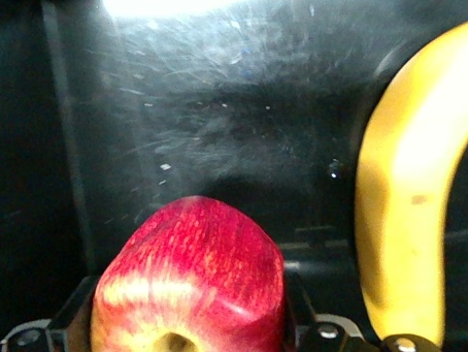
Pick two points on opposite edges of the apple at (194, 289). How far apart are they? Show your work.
Physical span ≈ 5.8 cm
Endpoints: (96, 289), (282, 289)
Apparent span = 282 - 96 = 186 px
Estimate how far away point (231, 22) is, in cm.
20.5
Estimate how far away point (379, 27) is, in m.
0.20
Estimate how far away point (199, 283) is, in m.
0.11
